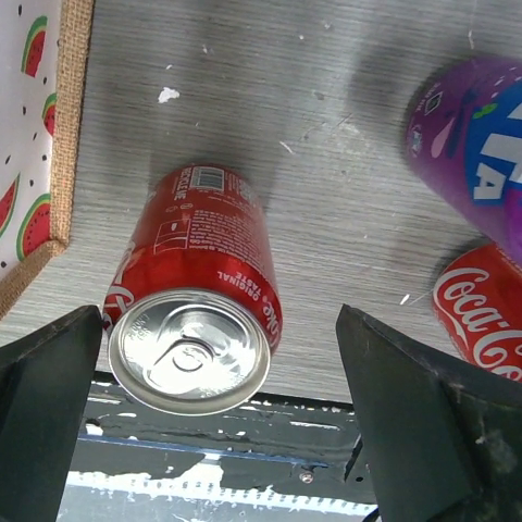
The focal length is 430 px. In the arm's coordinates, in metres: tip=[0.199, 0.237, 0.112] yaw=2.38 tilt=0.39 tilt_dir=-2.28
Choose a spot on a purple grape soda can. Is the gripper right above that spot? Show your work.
Purple grape soda can: at (493, 136)
Where the gripper would land: (218, 317)
Offset right in the image: about 0.093 m
Offset up in the image: about 0.058 m
Image right, in the arm's axes = (cos(yaw), sin(yaw)) = (cos(2.38), sin(2.38)) = (-0.724, 0.690)
Image up, in the arm's axes = (-sin(yaw), cos(yaw)) = (-0.690, -0.724)
Move = offset right * image right + offset up * image up = 0.093 * (-0.724, 0.690) + 0.058 * (-0.690, -0.724) = (-0.107, 0.022) m
New position = tip + move = (0.199, 0.237) + (-0.107, 0.022) = (0.092, 0.259) m
Distance to move = sqrt((-0.107)^2 + 0.022^2) = 0.109 m
Lined up (within 0.02 m)? 0.109 >= 0.02, so no
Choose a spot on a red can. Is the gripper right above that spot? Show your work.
Red can: at (195, 265)
Where the gripper would land: (218, 317)
Offset right in the image: about -0.007 m
Offset up in the image: about 0.024 m
Image right, in the arm's axes = (cos(yaw), sin(yaw)) = (cos(2.38), sin(2.38)) = (-0.724, 0.690)
Image up, in the arm's axes = (-sin(yaw), cos(yaw)) = (-0.690, -0.724)
Move = offset right * image right + offset up * image up = -0.007 * (-0.724, 0.690) + 0.024 * (-0.690, -0.724) = (-0.011, -0.022) m
New position = tip + move = (0.199, 0.237) + (-0.011, -0.022) = (0.188, 0.215) m
Distance to move = sqrt((-0.011)^2 + (-0.022)^2) = 0.025 m
Lined up (within 0.02 m)? 0.025 >= 0.02, so no
